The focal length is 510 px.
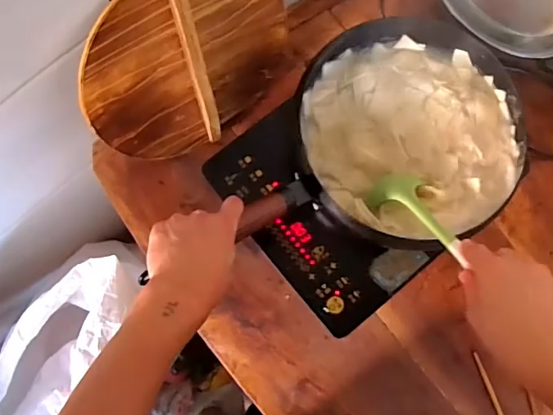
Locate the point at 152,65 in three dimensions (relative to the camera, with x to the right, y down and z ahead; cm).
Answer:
(-14.8, -16.1, 55.8)

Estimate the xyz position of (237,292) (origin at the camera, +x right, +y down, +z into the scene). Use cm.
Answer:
(-5.6, 11.8, 70.1)

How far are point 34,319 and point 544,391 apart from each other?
2.318 feet

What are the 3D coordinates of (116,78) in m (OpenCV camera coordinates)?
(-0.184, -0.142, 0.537)

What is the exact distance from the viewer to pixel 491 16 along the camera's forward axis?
655 millimetres

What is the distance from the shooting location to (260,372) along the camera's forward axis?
67.7cm

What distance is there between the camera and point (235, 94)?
0.667 meters

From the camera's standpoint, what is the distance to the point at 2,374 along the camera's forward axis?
2.399ft

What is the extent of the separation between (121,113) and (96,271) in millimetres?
266

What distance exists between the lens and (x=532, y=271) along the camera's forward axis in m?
0.353

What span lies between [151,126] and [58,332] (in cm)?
63.2

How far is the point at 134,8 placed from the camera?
49.5 cm

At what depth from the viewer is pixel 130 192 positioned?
28.33 inches

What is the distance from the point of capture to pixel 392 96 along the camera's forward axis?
2.102ft

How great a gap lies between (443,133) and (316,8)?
0.292 meters

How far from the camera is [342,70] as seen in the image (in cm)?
65.2
